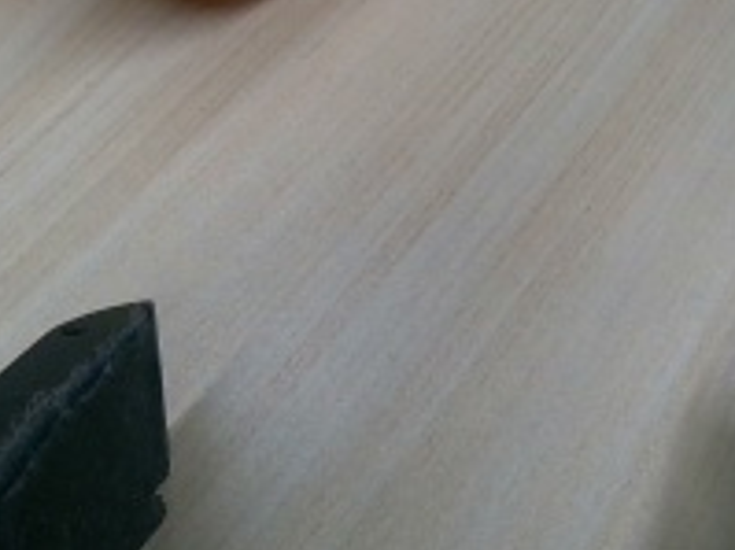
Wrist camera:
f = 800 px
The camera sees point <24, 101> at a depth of 14cm.
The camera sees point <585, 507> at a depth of 10cm.
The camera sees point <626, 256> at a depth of 12cm.
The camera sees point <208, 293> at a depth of 12cm.
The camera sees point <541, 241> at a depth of 12cm.
